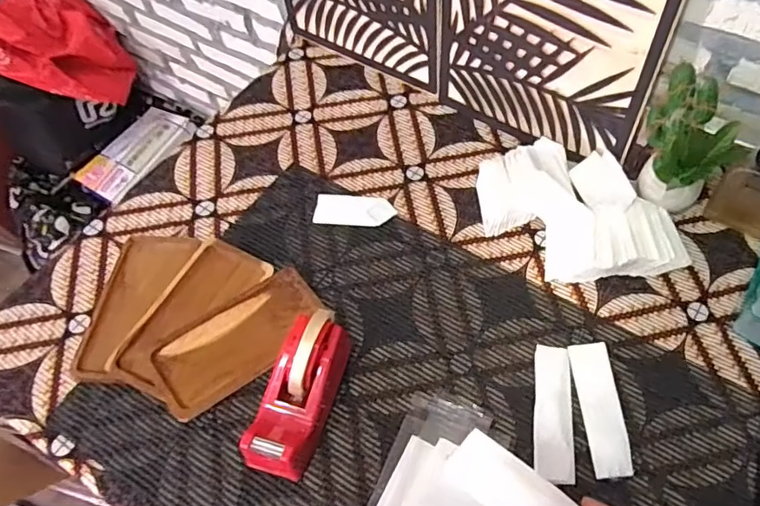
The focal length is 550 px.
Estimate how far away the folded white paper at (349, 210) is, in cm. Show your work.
Edges: (314, 208), (397, 214)
Physical span ≈ 11.6 cm
Apparent span = sqrt((397 - 314)^2 + (214 - 208)^2) = 83 px
Distance from the camera = focal length * physical span / apparent span = 550 * 11.6 / 83 = 76.9 cm
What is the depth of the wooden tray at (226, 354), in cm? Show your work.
Edges: (160, 398), (316, 295)
Physical span ≈ 22.4 cm
Apparent span = sqrt((316 - 160)^2 + (398 - 295)^2) = 187 px
Distance from the camera = focal length * physical span / apparent span = 550 * 22.4 / 187 = 65.9 cm
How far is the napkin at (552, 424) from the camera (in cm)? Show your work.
Edges: (554, 347), (554, 485)
Physical span ≈ 15.4 cm
Apparent span = 485 - 347 = 138 px
Distance from the camera = focal length * physical span / apparent span = 550 * 15.4 / 138 = 61.4 cm
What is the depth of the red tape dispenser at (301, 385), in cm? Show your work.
Edges: (334, 313), (262, 473)
Physical span ≈ 18.5 cm
Apparent span = sqrt((334 - 262)^2 + (473 - 313)^2) = 175 px
Distance from the camera = focal length * physical span / apparent span = 550 * 18.5 / 175 = 58.1 cm
